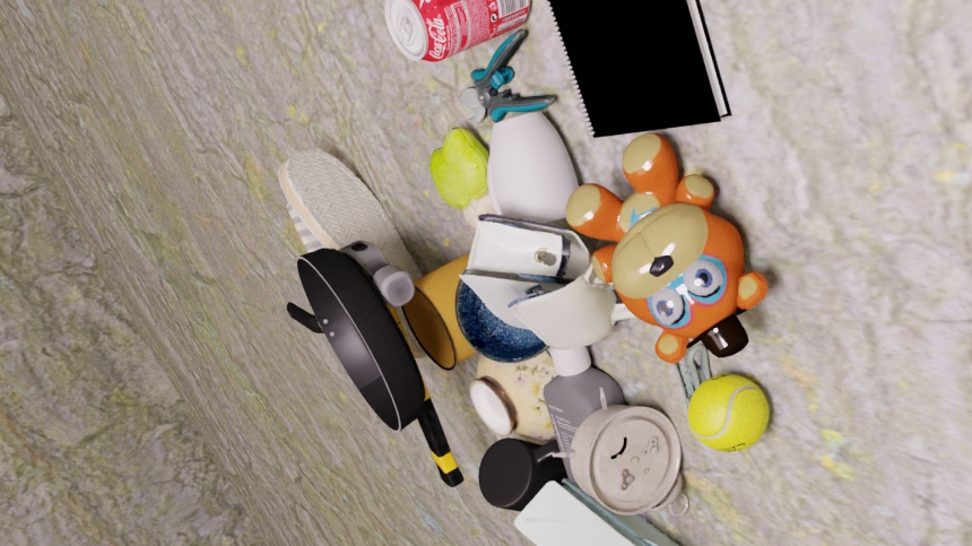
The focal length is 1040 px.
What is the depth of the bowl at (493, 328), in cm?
101.9
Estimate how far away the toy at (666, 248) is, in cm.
78.6
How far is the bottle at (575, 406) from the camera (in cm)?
105.9
